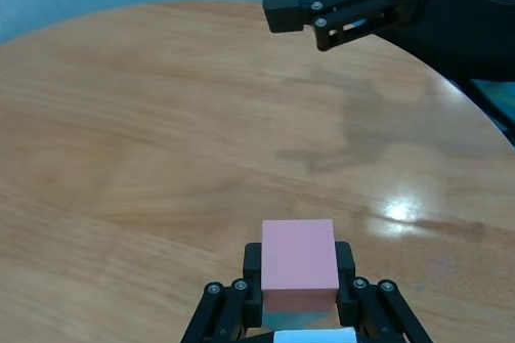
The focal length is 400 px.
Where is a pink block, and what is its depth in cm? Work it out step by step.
Position in the image: (299, 256)
Edges: (298, 220), (300, 311)
Size in pixels = √((300 − 298)² + (311 − 220)²) = 91 px
True size ≈ 3.6 cm
Distance = focal length × true size ÷ size in pixels = 400 × 3.6 ÷ 91 = 15.8 cm
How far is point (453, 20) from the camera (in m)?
1.017
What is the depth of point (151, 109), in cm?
37.1
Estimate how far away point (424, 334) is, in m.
0.123
